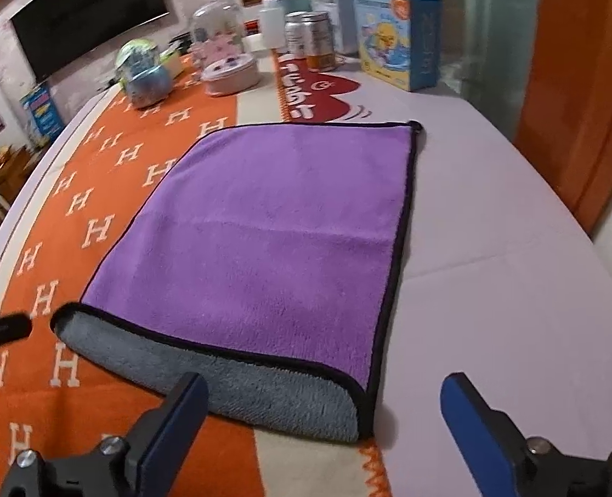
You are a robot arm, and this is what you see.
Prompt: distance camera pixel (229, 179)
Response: 35.4 centimetres

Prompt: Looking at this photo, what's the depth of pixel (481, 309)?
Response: 21.8 centimetres

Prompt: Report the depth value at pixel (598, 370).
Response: 16.5 centimetres

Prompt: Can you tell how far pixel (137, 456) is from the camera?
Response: 6.2 centimetres

